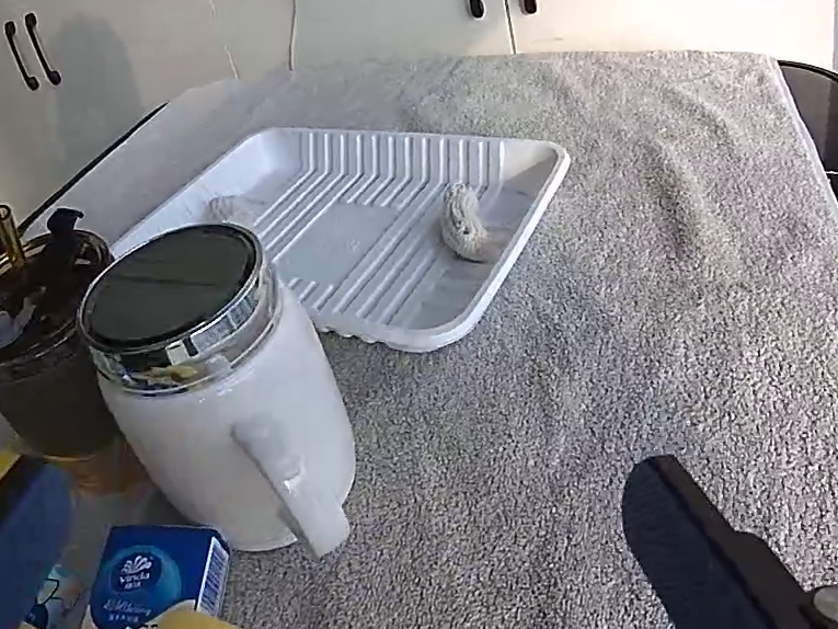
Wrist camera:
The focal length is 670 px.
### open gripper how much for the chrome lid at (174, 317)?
The width across the chrome lid at (174, 317) works out to 2.8 inches.

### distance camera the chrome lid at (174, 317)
Along the camera's viewing axis, the chrome lid at (174, 317) is 8.6 inches out.

